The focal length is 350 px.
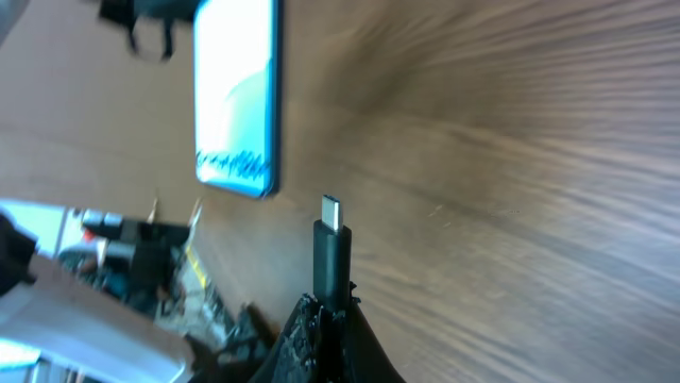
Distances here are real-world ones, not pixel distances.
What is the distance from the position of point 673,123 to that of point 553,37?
116mm

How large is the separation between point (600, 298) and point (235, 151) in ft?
0.85

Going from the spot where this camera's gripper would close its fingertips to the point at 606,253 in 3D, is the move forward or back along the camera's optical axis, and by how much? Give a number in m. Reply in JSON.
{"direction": "forward", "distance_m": 0.143}

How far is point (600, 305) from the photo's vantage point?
235 millimetres

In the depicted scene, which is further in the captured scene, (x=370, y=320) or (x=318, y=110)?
(x=318, y=110)

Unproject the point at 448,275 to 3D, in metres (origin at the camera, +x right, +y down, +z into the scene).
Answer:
(0.106, 0.081, 0.326)

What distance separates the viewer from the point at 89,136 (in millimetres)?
743

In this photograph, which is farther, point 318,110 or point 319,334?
point 318,110

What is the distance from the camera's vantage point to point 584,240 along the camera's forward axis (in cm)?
24.9

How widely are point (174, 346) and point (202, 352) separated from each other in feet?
0.13

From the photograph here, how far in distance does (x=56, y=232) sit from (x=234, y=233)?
339.1 centimetres

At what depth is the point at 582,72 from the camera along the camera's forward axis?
0.27 m

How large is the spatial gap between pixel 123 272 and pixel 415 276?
357.5 centimetres

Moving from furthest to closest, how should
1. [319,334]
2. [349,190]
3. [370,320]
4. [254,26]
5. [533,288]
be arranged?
[349,190], [370,320], [533,288], [254,26], [319,334]

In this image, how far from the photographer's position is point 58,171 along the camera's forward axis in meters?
0.73

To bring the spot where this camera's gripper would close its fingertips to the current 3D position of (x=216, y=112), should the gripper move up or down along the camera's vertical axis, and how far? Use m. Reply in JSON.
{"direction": "up", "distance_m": 0.075}

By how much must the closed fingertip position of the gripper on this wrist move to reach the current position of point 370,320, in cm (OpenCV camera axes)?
(3.8, 11.4, 29.6)

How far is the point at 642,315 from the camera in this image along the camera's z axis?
218mm

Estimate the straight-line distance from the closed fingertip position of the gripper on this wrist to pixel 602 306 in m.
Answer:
0.23

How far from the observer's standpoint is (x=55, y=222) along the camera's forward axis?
3.12m

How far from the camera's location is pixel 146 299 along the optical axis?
127.95 inches

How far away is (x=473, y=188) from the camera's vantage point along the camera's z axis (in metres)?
0.32

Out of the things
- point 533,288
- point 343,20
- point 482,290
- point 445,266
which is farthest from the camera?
point 343,20

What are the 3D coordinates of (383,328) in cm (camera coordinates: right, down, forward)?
(5.0, 15.1, 37.6)

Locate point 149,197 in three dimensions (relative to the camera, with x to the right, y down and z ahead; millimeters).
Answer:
(-461, 18, 844)

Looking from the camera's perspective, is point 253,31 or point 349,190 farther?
point 349,190

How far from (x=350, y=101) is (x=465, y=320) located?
32.3cm
